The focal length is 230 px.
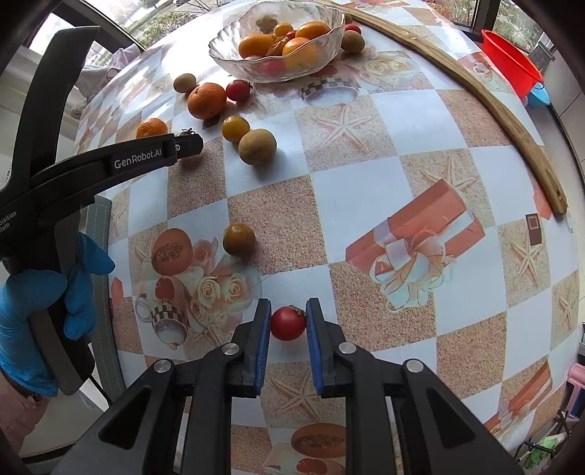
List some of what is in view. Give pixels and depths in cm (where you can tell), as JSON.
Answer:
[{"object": "red basin", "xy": [512, 66]}, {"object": "patterned tablecloth", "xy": [366, 146], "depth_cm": 14.0}, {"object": "yellow-brown fruit", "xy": [240, 239], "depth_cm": 14.0}, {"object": "glass bowl", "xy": [227, 59]}]

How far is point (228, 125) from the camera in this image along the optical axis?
15.3cm

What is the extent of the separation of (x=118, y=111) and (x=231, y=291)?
15.19 inches

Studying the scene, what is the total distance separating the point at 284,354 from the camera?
0.143 meters

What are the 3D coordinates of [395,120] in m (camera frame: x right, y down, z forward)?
(0.082, -0.098, 0.135)

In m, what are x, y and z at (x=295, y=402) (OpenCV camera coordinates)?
(0.007, 0.111, 0.136)

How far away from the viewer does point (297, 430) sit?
132mm

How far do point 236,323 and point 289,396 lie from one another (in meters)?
0.068

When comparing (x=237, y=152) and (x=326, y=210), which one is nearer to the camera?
(x=326, y=210)

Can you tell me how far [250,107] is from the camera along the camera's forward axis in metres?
0.170

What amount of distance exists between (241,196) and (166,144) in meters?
0.076

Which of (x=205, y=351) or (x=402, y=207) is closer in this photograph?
(x=402, y=207)

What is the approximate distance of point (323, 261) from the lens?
141 mm

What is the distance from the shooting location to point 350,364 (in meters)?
0.070

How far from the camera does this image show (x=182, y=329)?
16.7 centimetres

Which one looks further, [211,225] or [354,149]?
[211,225]

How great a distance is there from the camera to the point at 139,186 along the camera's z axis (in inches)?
7.89
